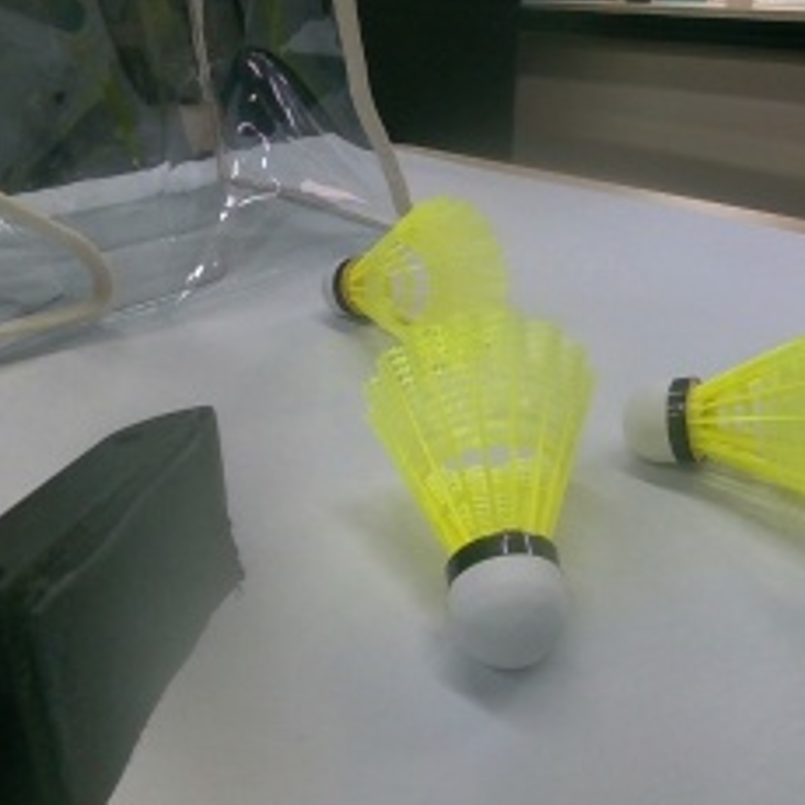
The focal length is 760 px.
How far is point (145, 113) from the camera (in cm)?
33.6
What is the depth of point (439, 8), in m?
1.186
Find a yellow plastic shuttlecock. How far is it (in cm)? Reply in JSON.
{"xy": [481, 386], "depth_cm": 19.0}
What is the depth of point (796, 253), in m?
0.418
